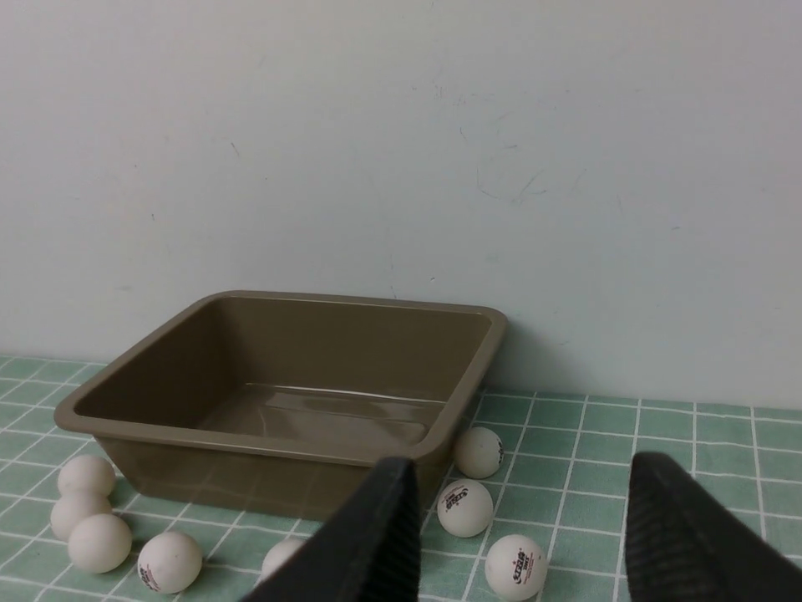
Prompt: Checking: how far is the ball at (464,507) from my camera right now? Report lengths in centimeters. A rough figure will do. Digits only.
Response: 53

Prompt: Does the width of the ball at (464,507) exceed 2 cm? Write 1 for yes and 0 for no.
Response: 1

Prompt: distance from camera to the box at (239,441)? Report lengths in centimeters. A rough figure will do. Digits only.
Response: 53

